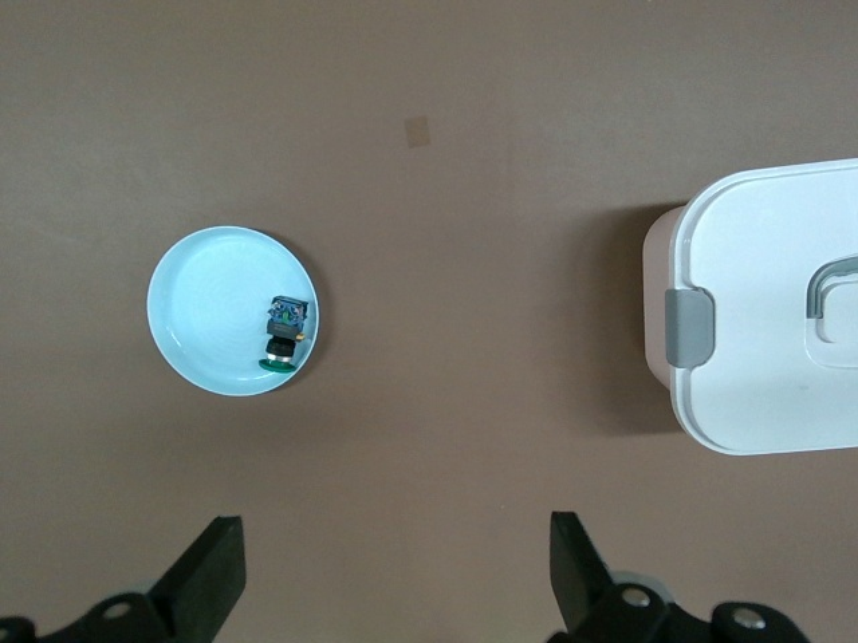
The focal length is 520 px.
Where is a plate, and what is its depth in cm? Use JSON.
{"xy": [216, 281], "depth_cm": 56.9}
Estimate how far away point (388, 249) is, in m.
0.56
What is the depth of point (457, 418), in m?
0.59
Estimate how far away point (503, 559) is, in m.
0.62
